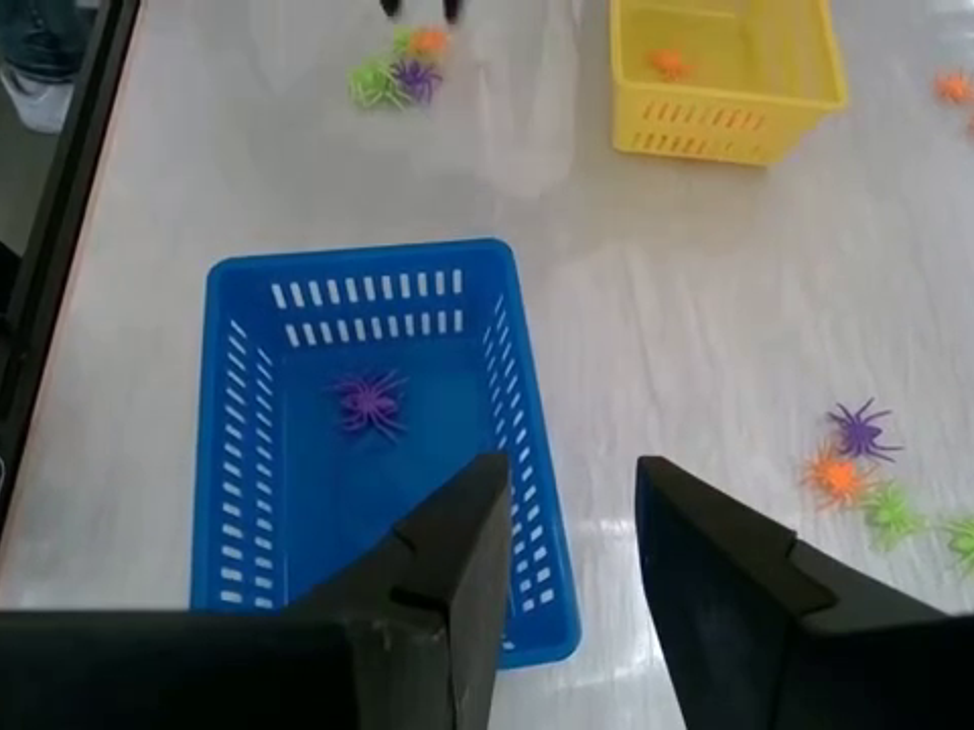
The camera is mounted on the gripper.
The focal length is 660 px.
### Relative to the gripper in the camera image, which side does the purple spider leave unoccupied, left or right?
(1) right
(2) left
1

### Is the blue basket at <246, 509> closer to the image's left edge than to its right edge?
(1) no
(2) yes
2

